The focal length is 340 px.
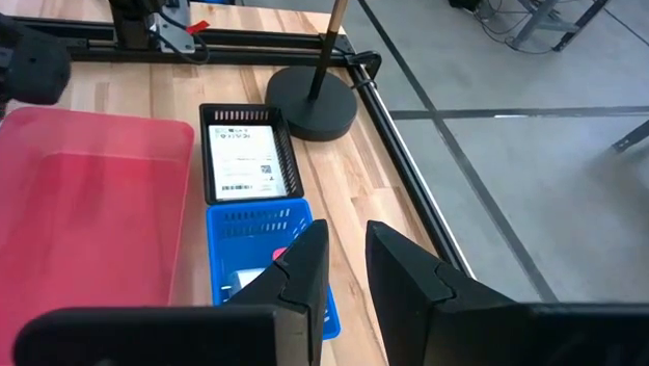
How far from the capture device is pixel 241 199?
38.1cm

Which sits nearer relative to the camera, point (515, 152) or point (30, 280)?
point (30, 280)

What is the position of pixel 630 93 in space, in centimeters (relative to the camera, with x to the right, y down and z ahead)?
(250.4, -73.4, 276.1)

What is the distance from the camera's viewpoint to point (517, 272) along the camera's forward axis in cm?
149.6

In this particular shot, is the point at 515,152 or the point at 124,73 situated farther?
the point at 515,152

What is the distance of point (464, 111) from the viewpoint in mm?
2129

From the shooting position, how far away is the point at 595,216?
71.81 inches

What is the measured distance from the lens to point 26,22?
0.47 m

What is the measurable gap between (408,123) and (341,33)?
1.33m

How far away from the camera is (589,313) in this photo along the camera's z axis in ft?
0.12

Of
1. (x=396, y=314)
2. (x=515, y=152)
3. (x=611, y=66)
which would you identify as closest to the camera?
(x=396, y=314)

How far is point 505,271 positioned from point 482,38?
2.12 m

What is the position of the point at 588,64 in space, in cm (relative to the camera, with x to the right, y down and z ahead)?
(227.2, -101.5, 289.9)

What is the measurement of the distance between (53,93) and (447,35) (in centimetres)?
288.2

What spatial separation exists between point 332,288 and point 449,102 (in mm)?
2022

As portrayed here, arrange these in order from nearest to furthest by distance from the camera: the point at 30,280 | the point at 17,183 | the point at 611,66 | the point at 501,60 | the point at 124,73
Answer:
the point at 30,280, the point at 17,183, the point at 124,73, the point at 501,60, the point at 611,66

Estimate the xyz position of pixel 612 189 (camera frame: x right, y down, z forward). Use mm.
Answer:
(1690, 40, 1986)

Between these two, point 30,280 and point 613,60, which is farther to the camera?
point 613,60

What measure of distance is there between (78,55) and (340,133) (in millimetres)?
398

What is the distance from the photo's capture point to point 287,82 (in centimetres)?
54.8

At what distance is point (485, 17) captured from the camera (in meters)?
3.05

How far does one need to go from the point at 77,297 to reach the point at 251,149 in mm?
241

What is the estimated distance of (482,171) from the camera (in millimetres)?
1839
